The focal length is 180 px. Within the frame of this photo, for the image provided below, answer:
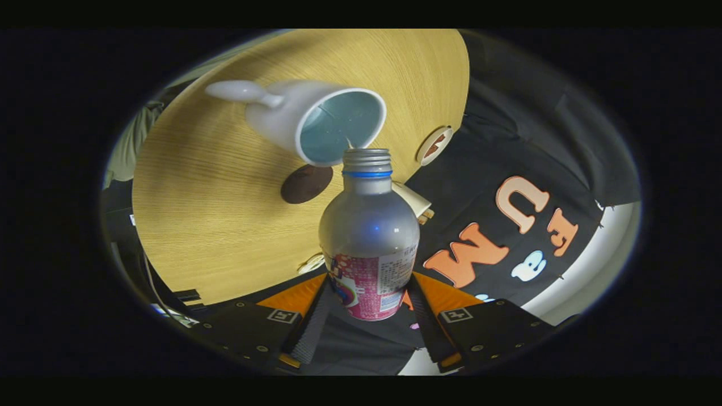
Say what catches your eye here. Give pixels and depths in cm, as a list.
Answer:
- cup (315,120): 15.8 cm
- bottle (370,236): 9.7 cm
- coaster (305,184): 28.5 cm
- counter (224,197): 17.7 cm

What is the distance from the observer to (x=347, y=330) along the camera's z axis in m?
0.717

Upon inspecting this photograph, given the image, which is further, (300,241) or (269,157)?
(300,241)

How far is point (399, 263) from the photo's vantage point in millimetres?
107

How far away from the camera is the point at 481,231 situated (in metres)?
0.653

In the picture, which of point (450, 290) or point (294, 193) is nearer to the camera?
point (450, 290)

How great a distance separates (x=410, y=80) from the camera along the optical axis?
0.865ft

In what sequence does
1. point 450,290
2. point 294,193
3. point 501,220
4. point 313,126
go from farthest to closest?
point 501,220
point 294,193
point 313,126
point 450,290

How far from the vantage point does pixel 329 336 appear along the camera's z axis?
2.333 ft

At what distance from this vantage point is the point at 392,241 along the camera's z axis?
0.099 meters

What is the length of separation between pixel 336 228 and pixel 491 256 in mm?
821

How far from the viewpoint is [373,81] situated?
0.218 meters

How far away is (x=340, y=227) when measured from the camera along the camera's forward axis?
102mm

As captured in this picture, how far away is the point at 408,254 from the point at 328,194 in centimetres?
27.2

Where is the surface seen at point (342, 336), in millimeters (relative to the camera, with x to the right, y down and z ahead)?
(-104, 810, 704)

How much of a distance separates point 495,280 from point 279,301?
911 millimetres

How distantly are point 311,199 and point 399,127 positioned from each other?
258mm

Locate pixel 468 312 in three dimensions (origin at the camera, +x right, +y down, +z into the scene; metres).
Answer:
(0.055, 0.065, 0.065)
